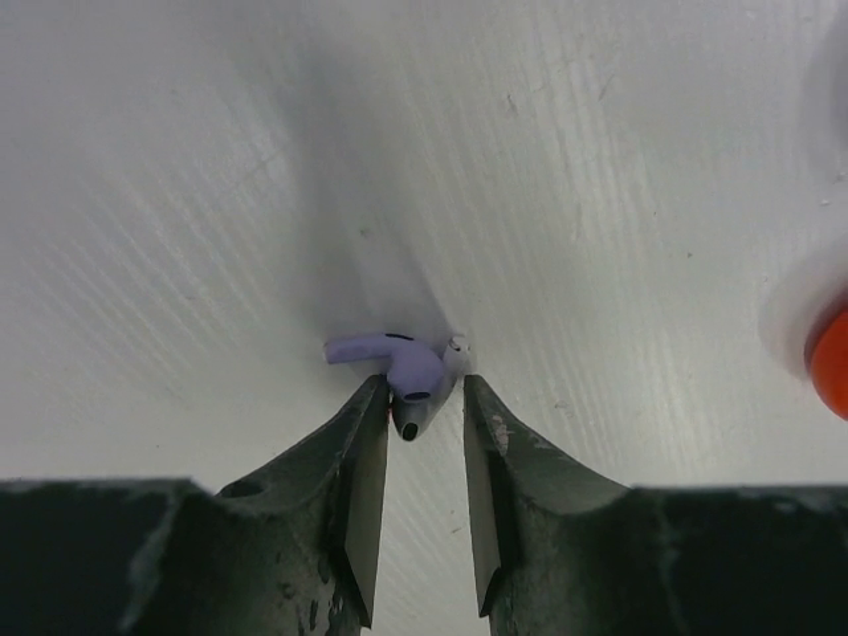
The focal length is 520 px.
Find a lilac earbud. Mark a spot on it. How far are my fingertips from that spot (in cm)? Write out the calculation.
Where the fingertips would meet: pixel (423, 383), depth ≈ 14.9 cm
Lilac earbud: pixel (416, 370), depth ≈ 14.1 cm
Forward = object depth − fingertip depth = 14.1 − 14.9 = -0.8 cm
Right of the fingertips ≈ -0.2 cm
Down from the fingertips ≈ -0.5 cm
Distance = √(forward² + right² + down²) = √((-0.8)² + (-0.2)² + (-0.5)²) = 1.0 cm
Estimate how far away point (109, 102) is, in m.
0.104
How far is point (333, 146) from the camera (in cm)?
11.2
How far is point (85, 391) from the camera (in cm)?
14.3
